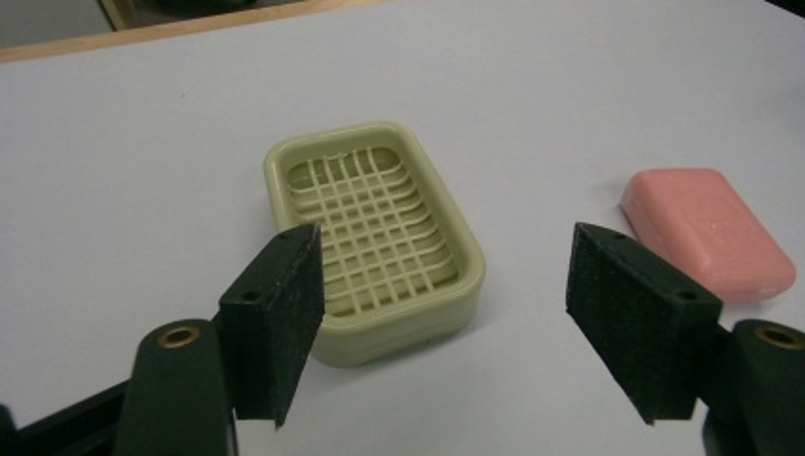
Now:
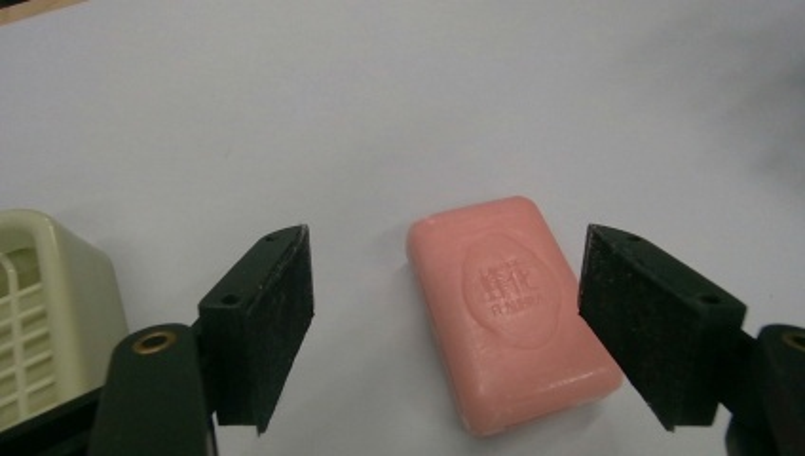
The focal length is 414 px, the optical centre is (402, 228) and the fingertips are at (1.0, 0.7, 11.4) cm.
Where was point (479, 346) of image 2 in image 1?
[700, 242]
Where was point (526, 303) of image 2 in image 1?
[728, 226]
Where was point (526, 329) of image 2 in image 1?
[730, 239]
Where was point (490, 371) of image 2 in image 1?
[711, 254]
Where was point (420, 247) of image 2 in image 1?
[648, 185]
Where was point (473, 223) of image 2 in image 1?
[683, 178]
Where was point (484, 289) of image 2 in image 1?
[698, 214]
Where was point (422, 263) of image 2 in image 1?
[649, 195]
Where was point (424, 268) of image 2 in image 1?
[651, 198]
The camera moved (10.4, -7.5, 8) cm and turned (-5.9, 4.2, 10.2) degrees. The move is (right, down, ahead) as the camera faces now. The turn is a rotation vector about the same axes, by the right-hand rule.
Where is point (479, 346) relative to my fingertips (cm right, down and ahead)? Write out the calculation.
Same point in image 1: (700, 242)
Lens distortion: small
With the camera's turn undone = (700, 242) rotated by (5.9, -4.2, -10.2) degrees = (653, 152)
Shift in y = 152 - 346 = -194 px
Pixels from centre = 152 - 228 = -76 px
Depth = (focal length · move down - pixels from centre · move ahead) / shift = (414 · (-7.5) - (-76) · 8) / (-194) = (-3105 - (-608)) / (-194) = -2497 / (-194) = 12.9 cm
Right of the camera = (x - centre x) · depth / focal length = (479 - 402) · 12.9 / 414 = 2.4 cm
Down from the camera = (y - centre y) · depth / focal length = (346 - 228) · 12.9 / 414 = 3.7 cm
From the fingertips = (right, down, depth) - fingertips = (2.4, 3.7, 12.9) - (1.0, 0.7, 11.4) = (1.4, 3.0, 1.5) cm
Would closing now pinch that exact spot? no
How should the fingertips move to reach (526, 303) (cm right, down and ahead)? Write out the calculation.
Same point in image 1: (728, 226)
Lens distortion: small
With the camera's turn undone = (728, 226) rotated by (5.9, -4.2, -10.2) degrees = (676, 132)
Shift in y = 132 - 303 = -171 px
Pixels from centre = 132 - 228 = -96 px
Depth = (focal length · move down - pixels from centre · move ahead) / shift = (414 · (-7.5) - (-96) · 8) / (-171) = (-3105 - (-768)) / (-171) = -2337 / (-171) = 13.7 cm
Right of the camera = (x - centre x) · depth / focal length = (526 - 402) · 13.7 / 414 = 4.1 cm
Down from the camera = (y - centre y) · depth / focal length = (303 - 228) · 13.7 / 414 = 2.5 cm
From the fingertips = (right, down, depth) - fingertips = (4.1, 2.5, 13.7) - (1.0, 0.7, 11.4) = (3.1, 1.8, 2.3) cm
Would closing now pinch that exact spot? no
